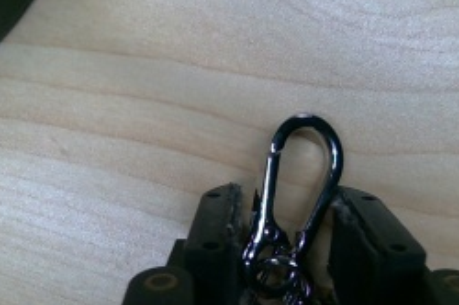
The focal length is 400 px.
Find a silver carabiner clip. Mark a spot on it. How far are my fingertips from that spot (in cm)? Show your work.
Where the fingertips would meet: pixel (286, 228), depth ≈ 11.2 cm
Silver carabiner clip: pixel (279, 283), depth ≈ 9.1 cm
Forward = object depth − fingertip depth = 9.1 − 11.2 = -2.1 cm
Right of the fingertips ≈ -0.3 cm
Down from the fingertips ≈ 1.1 cm
Straight-line distance = √(forward² + right² + down²) = √((-2.1)² + (-0.3)² + 1.1²) = 2.4 cm
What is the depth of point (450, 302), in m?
0.064
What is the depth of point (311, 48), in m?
0.102
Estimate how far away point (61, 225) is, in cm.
10.9
